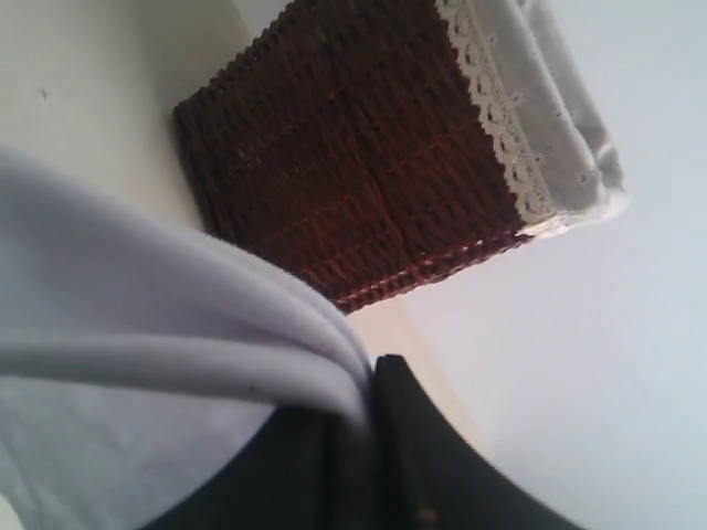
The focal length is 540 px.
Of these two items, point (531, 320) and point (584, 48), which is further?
point (531, 320)

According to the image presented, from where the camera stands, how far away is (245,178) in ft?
1.80

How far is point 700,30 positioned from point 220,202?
53.9 cm

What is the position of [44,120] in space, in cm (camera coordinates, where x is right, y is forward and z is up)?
(-26.0, 46.5, 10.3)

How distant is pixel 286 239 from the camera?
1.738 feet

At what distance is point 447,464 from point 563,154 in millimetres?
351

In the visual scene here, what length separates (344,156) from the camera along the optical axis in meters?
0.48

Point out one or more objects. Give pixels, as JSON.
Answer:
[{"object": "white T-shirt", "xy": [122, 332]}]

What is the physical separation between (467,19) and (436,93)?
0.06m

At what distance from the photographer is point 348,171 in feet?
1.58

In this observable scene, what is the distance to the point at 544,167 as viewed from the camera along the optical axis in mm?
396

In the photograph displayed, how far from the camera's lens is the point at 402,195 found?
46.1cm

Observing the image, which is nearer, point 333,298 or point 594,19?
point 333,298

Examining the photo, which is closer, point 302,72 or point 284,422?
point 284,422

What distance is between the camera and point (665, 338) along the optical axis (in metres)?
0.72

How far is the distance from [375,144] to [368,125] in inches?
0.68

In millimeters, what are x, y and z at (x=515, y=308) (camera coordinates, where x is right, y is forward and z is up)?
(237, 791, -95)

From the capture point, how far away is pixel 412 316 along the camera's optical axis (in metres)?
0.86
